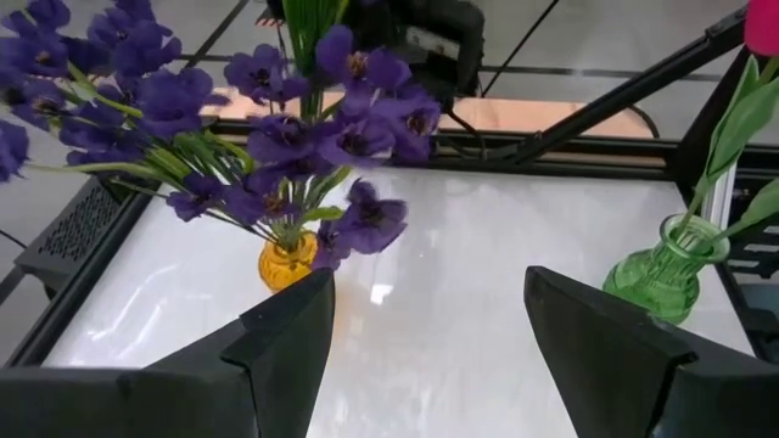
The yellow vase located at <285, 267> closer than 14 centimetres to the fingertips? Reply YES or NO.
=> NO
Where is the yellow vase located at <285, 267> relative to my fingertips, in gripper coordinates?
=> left by 11.0 centimetres; down by 10.7 centimetres; forward by 23.2 centimetres
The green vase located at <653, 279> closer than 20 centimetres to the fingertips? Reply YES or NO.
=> NO
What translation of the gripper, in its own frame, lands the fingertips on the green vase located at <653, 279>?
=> right by 22.2 centimetres; down by 11.1 centimetres; forward by 21.7 centimetres
